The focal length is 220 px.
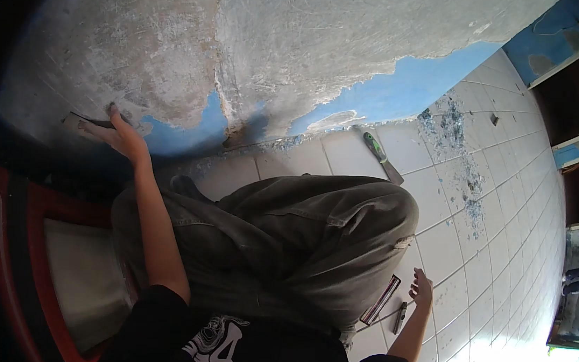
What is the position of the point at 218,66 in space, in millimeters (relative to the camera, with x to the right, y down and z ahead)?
(-115, -179, 293)

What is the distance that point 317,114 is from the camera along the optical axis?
547 millimetres

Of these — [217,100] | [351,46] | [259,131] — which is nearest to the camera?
[351,46]

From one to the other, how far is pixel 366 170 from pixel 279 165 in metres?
0.263

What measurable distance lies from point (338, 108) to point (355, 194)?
28.5cm

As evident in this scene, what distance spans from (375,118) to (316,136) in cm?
21.4

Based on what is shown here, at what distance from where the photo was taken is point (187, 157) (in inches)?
21.79

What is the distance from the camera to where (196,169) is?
58.6cm

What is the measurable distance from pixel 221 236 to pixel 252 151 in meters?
0.293

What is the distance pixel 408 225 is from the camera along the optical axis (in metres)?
0.328

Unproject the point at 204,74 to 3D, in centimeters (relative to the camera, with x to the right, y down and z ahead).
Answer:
(-14.0, -17.0, 29.7)

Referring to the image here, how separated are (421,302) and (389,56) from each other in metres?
0.568

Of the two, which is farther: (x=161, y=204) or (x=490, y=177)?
(x=490, y=177)

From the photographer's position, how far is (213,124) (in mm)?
457

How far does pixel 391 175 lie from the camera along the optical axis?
2.073 feet

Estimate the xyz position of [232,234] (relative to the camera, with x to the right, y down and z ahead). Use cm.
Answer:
(-11.0, 10.0, 39.7)

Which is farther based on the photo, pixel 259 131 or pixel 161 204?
pixel 259 131

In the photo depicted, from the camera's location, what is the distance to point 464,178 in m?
0.669

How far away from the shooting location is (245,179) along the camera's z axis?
58.2cm

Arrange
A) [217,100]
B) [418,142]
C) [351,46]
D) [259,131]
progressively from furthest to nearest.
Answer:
1. [418,142]
2. [259,131]
3. [217,100]
4. [351,46]

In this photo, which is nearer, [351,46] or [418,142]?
[351,46]

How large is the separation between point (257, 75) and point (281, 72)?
44 mm

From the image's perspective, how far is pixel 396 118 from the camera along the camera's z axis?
0.694 metres
